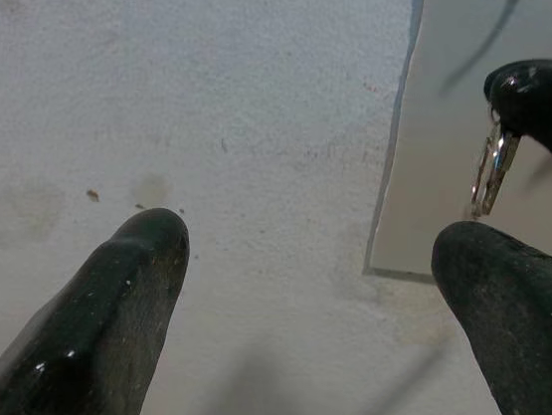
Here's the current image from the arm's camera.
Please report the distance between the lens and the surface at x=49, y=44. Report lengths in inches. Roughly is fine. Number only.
9
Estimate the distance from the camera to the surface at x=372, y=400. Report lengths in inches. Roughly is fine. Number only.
12
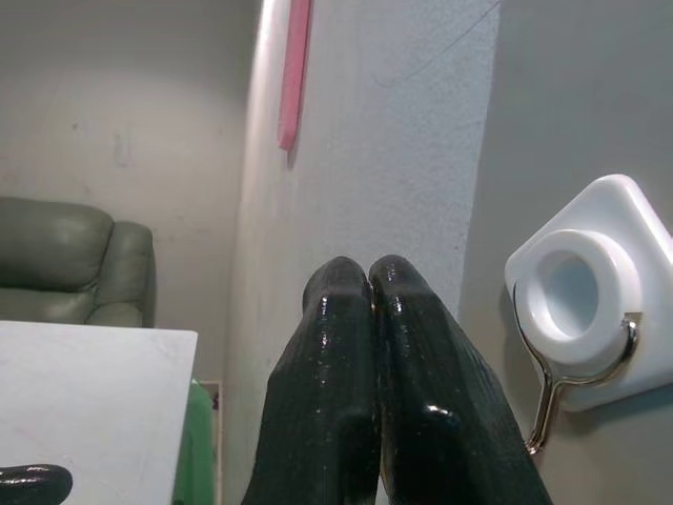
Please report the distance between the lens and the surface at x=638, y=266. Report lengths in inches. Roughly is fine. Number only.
3
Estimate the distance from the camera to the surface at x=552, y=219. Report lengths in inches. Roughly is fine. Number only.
4
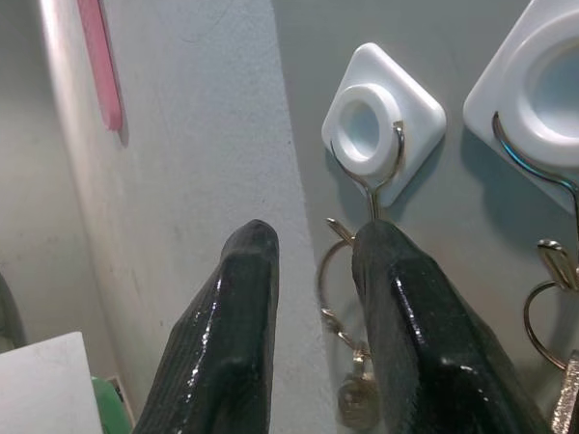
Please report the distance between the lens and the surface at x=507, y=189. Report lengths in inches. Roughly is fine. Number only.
4
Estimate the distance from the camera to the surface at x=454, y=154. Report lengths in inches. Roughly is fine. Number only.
4
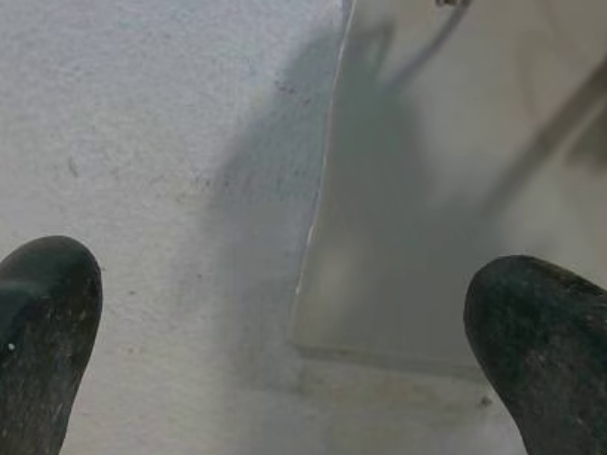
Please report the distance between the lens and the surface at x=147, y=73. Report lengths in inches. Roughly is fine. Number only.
9
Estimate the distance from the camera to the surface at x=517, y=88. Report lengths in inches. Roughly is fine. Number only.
9
